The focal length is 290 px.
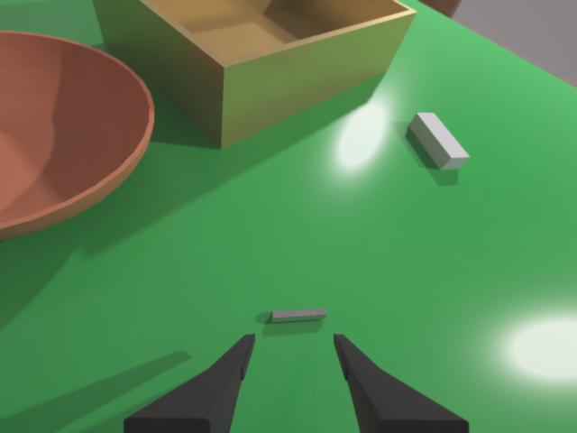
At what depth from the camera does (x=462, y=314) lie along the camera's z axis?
0.213 meters

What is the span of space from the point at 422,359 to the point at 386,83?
1.128ft

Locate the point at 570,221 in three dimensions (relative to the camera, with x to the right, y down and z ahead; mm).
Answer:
(297, 5, 306)

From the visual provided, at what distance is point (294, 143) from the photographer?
28.1 centimetres

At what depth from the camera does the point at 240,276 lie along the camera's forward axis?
0.193m

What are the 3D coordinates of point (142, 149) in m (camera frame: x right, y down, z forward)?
(-0.090, -0.042, 0.180)

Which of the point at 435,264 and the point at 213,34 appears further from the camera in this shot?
the point at 213,34

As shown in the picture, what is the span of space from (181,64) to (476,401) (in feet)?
1.024

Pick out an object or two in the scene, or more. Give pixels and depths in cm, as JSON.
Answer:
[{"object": "bin", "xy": [256, 78], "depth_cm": 22.6}, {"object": "bowl", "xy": [64, 129], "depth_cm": 22.6}, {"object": "block", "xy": [438, 141], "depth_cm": 30.7}]

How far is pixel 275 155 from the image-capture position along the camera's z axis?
266 millimetres

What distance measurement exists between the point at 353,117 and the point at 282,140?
0.331 ft

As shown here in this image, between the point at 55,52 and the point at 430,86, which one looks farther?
the point at 430,86

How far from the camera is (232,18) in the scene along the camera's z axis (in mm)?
392

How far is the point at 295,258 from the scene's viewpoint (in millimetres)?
210

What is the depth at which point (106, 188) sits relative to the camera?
162mm

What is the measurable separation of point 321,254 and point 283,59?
159mm

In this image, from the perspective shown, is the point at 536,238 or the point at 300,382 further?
the point at 536,238

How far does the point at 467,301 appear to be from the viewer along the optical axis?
0.724 feet
